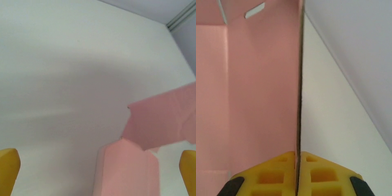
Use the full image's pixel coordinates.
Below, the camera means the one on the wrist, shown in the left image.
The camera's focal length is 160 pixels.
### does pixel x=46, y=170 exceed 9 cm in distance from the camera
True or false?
true

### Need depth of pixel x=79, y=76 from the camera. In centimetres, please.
31.3 cm

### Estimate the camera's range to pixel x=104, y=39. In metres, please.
0.417 m

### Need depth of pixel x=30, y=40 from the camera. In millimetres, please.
287 mm

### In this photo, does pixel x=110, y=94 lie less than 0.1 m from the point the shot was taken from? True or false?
false

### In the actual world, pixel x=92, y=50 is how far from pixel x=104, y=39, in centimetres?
6.9 cm

